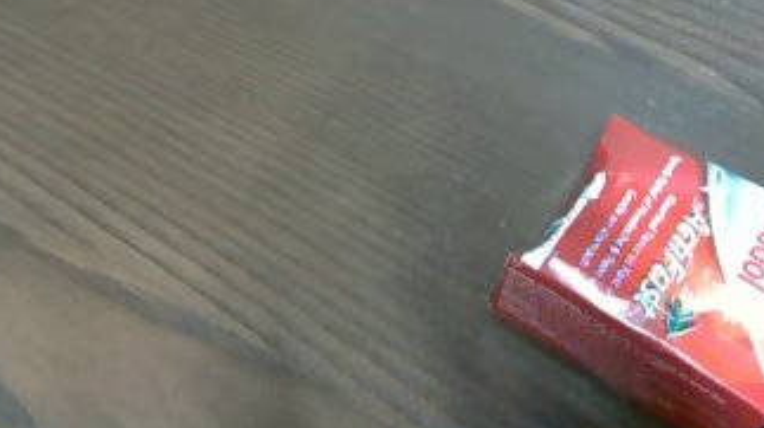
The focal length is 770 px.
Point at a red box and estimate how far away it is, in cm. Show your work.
Location: (691, 280)
Endpoints: (630, 397), (737, 178)
Size in pixels = sqrt((737 - 630)^2 + (397 - 178)^2) = 244 px
Physical size ≈ 6.9 cm
Depth = focal length * physical size / size in pixels = 770 * 6.9 / 244 = 21.8 cm
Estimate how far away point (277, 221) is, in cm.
25.7
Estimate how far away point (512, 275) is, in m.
0.215
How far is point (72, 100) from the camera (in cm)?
29.1
